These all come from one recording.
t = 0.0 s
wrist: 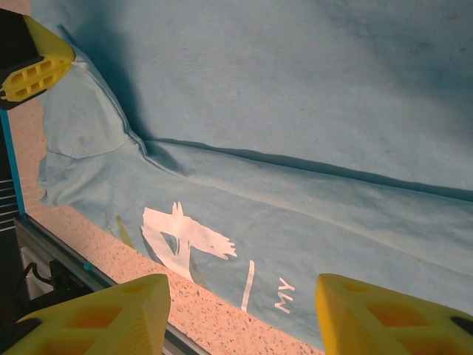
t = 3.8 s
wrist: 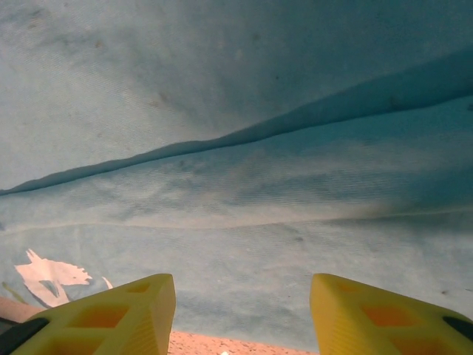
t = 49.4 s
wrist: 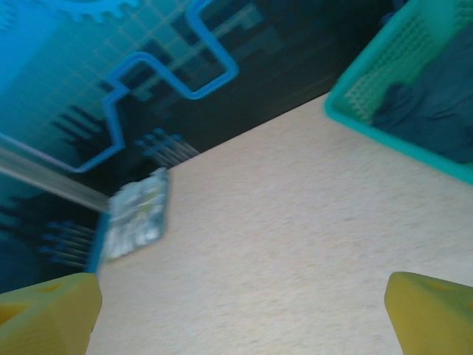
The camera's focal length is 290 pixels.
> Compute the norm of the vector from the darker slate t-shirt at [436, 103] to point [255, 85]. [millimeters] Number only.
315
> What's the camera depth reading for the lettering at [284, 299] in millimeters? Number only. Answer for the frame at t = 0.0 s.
215
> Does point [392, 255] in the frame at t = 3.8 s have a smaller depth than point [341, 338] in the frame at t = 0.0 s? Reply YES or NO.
NO
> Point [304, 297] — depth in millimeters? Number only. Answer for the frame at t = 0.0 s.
205
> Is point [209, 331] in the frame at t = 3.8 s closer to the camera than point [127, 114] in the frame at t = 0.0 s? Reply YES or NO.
YES
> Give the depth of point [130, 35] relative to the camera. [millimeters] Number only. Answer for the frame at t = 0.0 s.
264
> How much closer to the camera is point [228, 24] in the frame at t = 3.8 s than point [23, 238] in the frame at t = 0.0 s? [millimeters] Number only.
534
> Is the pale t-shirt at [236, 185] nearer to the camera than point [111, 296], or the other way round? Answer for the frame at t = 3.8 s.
point [111, 296]
